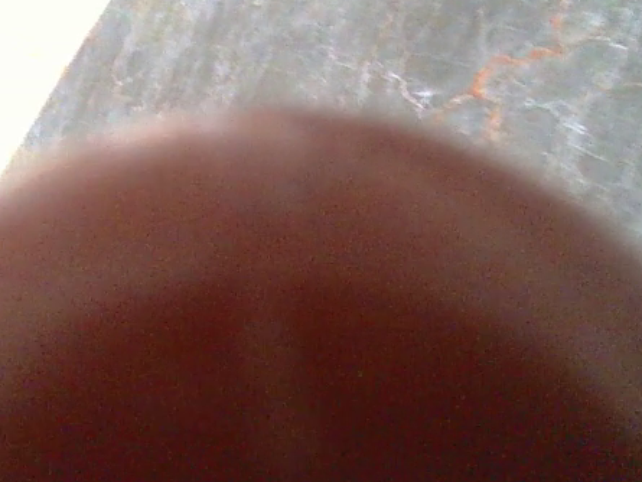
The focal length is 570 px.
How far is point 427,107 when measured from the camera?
0.204 metres

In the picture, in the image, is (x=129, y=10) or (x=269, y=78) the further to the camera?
(x=129, y=10)

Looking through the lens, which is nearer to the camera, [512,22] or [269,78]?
[512,22]

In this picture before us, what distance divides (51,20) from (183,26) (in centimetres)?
11.3

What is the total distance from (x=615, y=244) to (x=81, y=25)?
0.345 metres

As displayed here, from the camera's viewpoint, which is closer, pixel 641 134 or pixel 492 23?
pixel 641 134

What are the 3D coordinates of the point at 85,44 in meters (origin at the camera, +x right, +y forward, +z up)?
(-0.154, 0.362, 0.129)

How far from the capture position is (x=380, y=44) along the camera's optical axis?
223 mm

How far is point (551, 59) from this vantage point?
0.183 meters

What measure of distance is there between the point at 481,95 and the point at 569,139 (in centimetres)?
3.4

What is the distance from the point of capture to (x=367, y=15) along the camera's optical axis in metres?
0.231

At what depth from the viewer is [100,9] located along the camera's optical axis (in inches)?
14.35

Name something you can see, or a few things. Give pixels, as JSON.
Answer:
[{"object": "blurred dark mass", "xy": [283, 390]}]

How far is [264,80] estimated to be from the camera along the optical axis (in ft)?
0.839

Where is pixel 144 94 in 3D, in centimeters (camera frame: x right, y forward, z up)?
(-9.7, 30.8, 8.1)

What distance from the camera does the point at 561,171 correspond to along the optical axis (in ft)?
0.564

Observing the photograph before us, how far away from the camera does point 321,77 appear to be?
236mm

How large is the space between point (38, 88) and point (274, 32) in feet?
0.674
